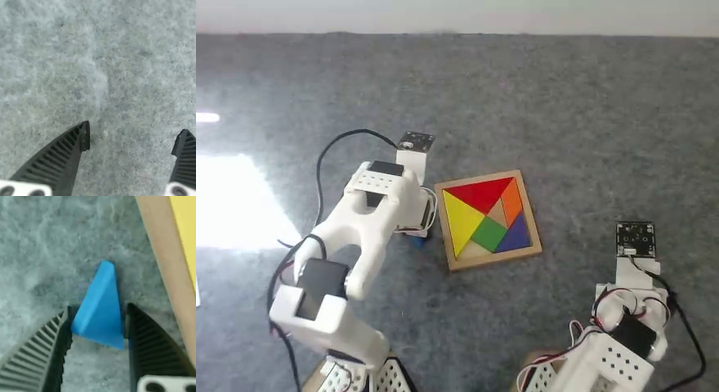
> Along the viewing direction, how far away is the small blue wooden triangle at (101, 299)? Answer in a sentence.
Seen from the camera, the small blue wooden triangle at (101, 299) lies at a depth of 10.4 cm.
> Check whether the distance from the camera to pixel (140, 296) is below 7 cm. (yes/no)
no
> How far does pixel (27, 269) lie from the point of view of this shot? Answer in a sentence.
The camera sees pixel (27, 269) at a depth of 10.8 cm.
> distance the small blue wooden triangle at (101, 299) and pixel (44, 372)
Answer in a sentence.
Pixel (44, 372) lies at a distance from the small blue wooden triangle at (101, 299) of about 3.7 cm.
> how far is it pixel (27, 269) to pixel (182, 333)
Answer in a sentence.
The vector from pixel (27, 269) to pixel (182, 333) has a length of 8.0 cm.
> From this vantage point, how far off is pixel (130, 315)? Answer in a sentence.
Measured from the camera, pixel (130, 315) is 11.4 cm away.
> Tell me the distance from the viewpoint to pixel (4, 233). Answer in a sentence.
Pixel (4, 233) has a depth from the camera of 9.9 cm.
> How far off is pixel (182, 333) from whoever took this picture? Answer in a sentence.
Looking through the camera, pixel (182, 333) is about 11.8 cm away.
